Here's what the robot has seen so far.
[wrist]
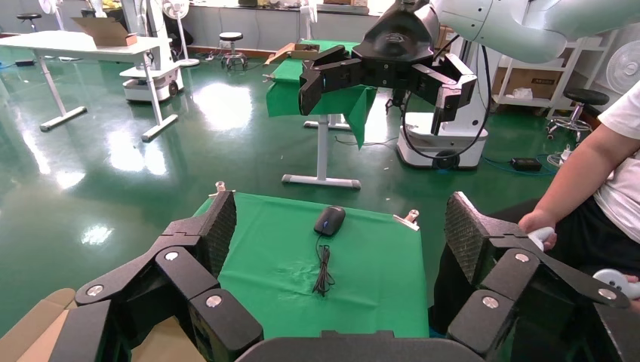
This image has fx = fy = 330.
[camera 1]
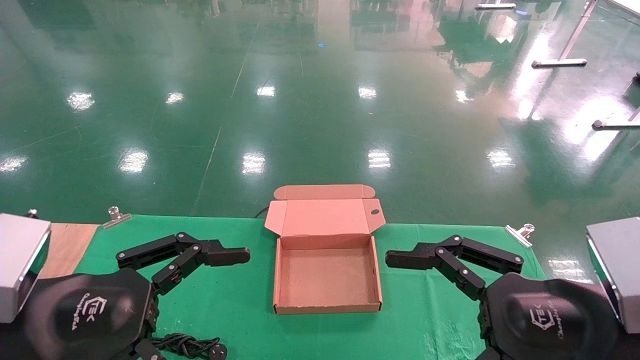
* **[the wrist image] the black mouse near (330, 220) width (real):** 6.1cm.
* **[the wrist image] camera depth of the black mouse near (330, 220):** 81.7cm.
